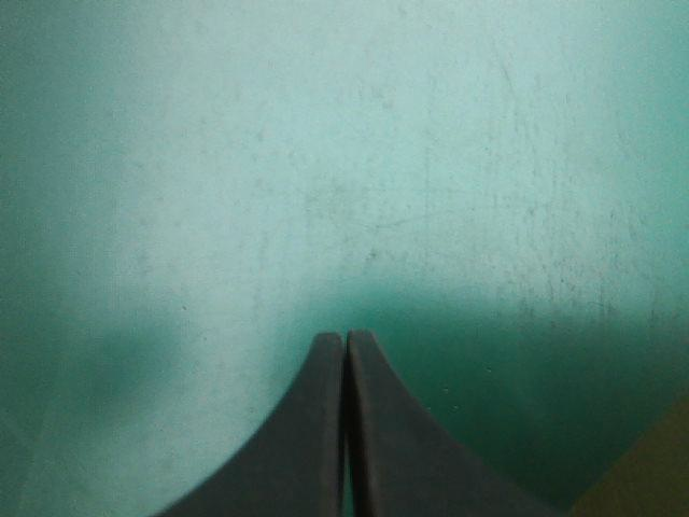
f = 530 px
the surface at (461, 147) depth (from camera): 290mm
the surface at (106, 243) distance from lens: 201mm
the surface at (318, 182) ↔ the surface at (131, 443) distance: 130mm
the surface at (177, 341)/the surface at (336, 154) farther from lens: The surface at (336, 154)
